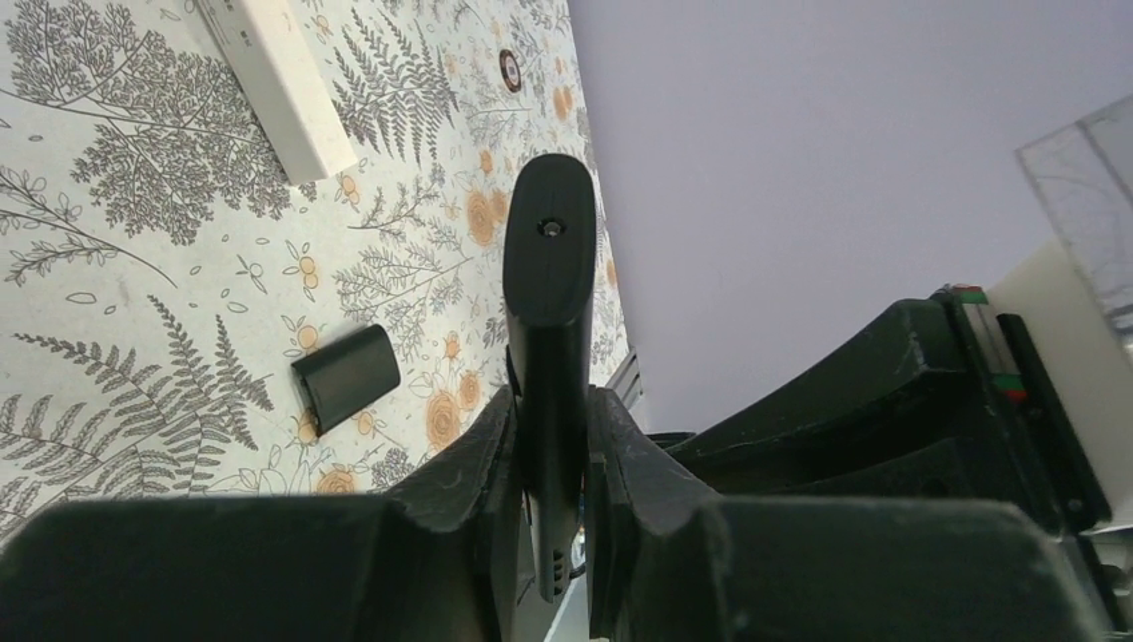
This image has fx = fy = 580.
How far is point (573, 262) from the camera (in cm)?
8.9
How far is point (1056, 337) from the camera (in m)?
0.129
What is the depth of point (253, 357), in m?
0.257
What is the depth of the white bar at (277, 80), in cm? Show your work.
Real size ≈ 3.6 cm
Edge pixels: (246, 97), (315, 62)
Size in the image = √((315 − 246)² + (97 − 62)²) = 77 px
Distance from the camera = focal length × real size ÷ size in the image = 580 × 3.6 ÷ 77 = 27.1 cm
